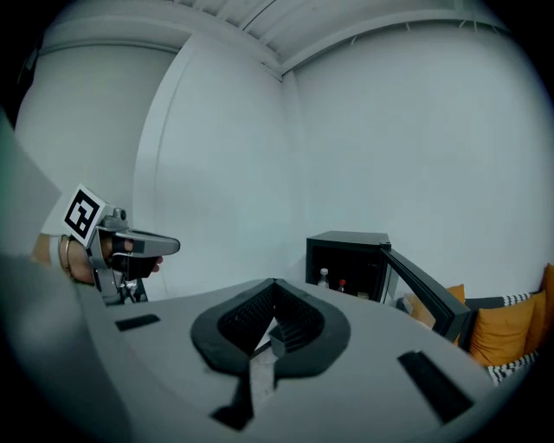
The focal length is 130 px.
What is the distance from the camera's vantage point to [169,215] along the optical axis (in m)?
0.489

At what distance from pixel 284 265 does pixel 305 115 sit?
1.306m

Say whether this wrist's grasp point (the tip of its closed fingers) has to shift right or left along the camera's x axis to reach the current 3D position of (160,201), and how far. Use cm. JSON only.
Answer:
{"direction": "left", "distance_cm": 50.9}

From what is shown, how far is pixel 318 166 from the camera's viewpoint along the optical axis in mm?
930

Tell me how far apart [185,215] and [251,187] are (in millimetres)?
423

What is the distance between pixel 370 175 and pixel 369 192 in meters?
0.111

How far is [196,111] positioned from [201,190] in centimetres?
46.0

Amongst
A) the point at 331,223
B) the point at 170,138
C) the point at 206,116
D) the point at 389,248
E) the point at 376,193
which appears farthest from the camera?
the point at 331,223

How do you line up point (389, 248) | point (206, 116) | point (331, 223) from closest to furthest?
point (389, 248) → point (206, 116) → point (331, 223)

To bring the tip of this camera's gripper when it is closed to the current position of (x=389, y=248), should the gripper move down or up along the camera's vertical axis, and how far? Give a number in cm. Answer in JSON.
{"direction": "down", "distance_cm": 5.7}

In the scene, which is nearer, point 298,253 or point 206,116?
point 206,116

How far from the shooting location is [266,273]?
911mm

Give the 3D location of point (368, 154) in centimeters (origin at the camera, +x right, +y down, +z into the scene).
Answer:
(58.0, -40.7, 69.2)

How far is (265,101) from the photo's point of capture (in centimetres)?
87.8

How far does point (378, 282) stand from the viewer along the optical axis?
391 millimetres

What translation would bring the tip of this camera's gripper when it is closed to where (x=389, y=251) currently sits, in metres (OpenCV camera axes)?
(0.383, 0.060, 0.245)

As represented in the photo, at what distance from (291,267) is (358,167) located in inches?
36.58

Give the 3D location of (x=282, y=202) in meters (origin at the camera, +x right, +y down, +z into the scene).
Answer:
(0.039, -0.126, 1.029)

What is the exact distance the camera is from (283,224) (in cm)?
104.1

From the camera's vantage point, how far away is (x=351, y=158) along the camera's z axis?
2.516 ft

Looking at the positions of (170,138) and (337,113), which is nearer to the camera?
(170,138)

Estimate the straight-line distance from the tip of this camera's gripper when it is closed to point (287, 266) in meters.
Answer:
1.049

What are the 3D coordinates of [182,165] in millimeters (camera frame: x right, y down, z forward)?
(-457, -250, 519)

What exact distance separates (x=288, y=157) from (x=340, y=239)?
2.647 feet

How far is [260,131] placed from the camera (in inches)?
33.61

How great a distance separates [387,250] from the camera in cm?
36.8
